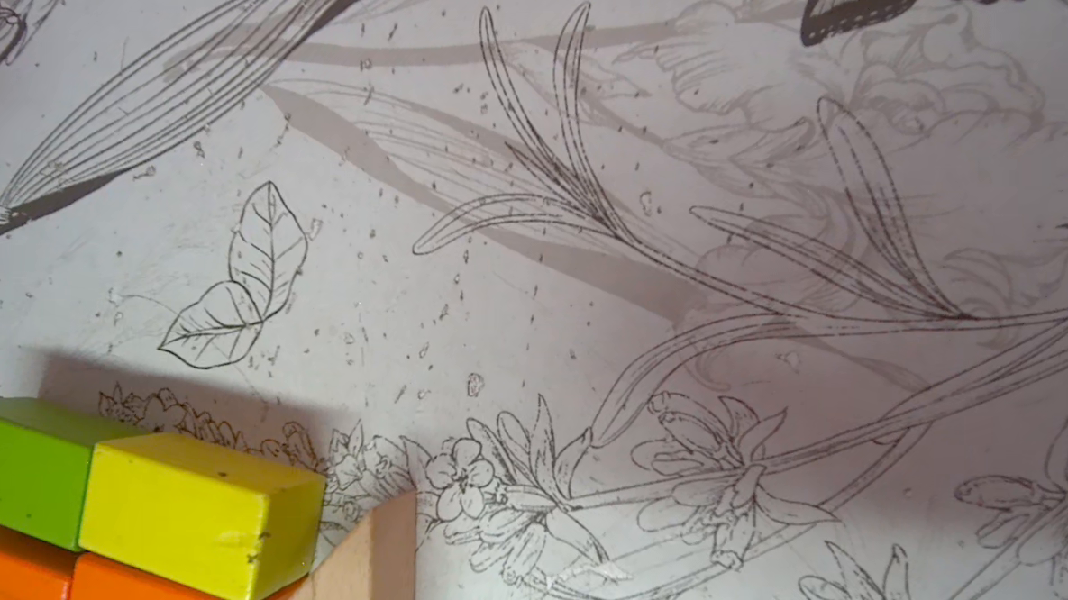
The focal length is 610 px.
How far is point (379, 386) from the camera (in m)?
0.19
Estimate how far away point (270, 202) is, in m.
0.20
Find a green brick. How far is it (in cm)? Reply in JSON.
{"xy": [12, 458], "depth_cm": 18.4}
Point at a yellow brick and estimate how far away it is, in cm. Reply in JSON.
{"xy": [204, 514], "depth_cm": 16.7}
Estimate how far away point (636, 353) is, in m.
0.17
